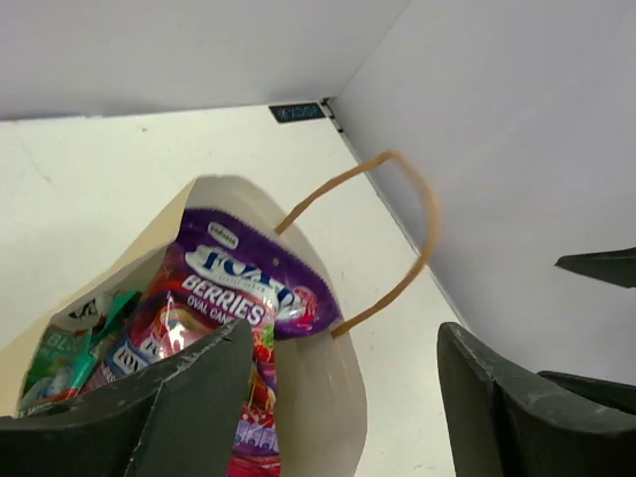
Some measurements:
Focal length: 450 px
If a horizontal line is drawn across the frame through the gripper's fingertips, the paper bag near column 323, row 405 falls below it.
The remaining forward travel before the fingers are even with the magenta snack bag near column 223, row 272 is 0.077 m.
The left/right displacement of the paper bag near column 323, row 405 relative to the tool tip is 0.017 m to the left.
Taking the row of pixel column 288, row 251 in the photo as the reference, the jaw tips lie below it.
